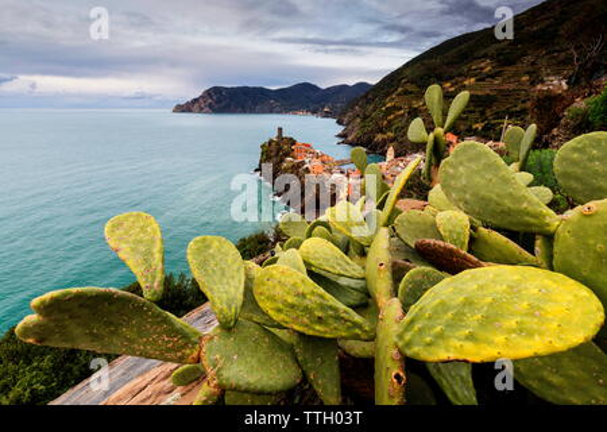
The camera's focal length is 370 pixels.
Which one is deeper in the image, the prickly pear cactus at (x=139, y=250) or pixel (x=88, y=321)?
The prickly pear cactus at (x=139, y=250).

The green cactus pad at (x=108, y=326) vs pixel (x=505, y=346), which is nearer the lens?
Pixel (x=505, y=346).

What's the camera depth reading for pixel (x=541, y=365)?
Approx. 61.4 centimeters.

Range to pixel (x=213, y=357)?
Approx. 68.3 centimeters.

